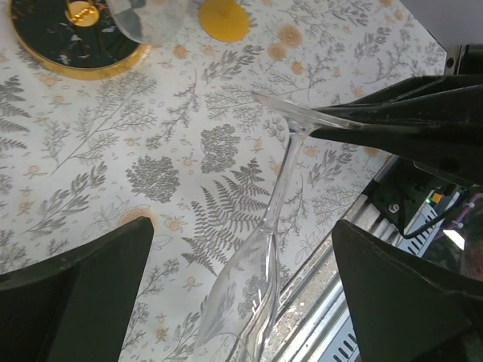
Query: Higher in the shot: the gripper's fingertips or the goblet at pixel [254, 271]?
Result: In the shot, the gripper's fingertips appear higher than the goblet at pixel [254, 271].
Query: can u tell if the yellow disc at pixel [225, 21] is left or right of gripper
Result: The answer is left.
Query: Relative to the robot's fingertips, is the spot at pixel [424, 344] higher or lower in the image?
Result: In the image, the spot at pixel [424, 344] appears lower than the robot's fingertips.
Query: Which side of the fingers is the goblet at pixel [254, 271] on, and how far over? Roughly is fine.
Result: 0.01 m right, approximately.
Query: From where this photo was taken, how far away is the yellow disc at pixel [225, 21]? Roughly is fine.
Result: Estimated at 0.45 m.
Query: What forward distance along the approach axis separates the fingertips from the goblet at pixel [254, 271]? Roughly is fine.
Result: I'd say 0.01 m.
